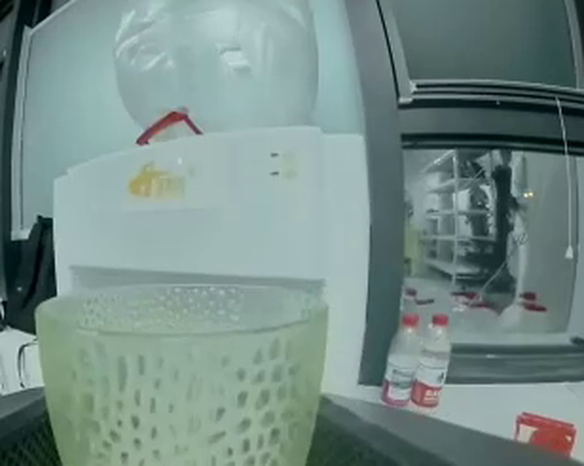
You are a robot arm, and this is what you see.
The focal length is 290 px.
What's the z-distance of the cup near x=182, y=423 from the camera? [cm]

approx. 4.4 cm

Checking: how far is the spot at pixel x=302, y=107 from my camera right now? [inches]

approx. 12.6 in

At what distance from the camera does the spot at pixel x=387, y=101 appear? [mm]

approx. 736 mm

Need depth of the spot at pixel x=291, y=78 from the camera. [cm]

approx. 29.4 cm

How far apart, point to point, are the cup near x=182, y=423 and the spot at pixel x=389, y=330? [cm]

approx. 77.7 cm

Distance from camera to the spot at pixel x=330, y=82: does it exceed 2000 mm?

no

